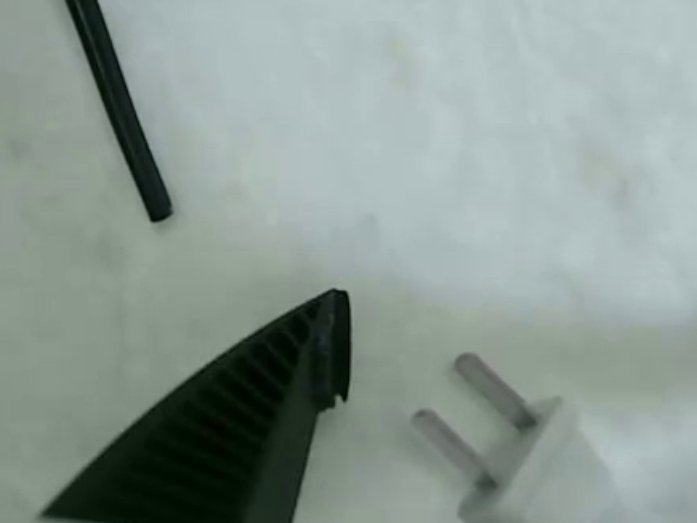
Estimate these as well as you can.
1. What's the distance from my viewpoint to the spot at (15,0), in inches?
Estimated at 4.8 in.
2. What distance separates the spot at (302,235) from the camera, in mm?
Approximately 125 mm.
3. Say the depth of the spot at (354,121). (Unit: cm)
Estimated at 11.9 cm.
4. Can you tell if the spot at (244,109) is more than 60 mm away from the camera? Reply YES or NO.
YES
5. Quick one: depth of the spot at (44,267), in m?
0.134 m.
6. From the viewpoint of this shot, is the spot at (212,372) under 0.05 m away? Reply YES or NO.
NO
